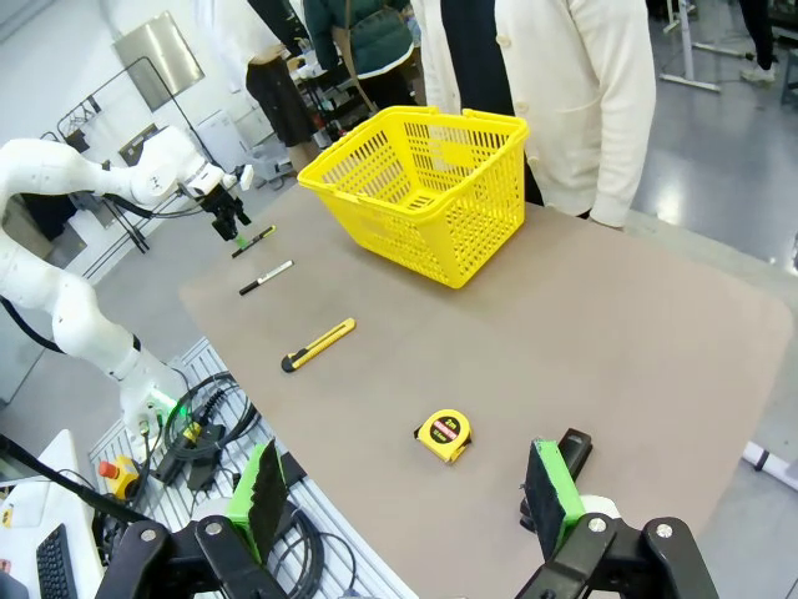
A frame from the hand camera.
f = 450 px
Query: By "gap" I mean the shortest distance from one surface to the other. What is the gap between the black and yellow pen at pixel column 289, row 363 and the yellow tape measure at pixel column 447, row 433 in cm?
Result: 24 cm
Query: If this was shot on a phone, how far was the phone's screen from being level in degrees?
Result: 47 degrees
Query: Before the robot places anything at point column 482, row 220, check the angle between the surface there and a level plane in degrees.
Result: 82 degrees
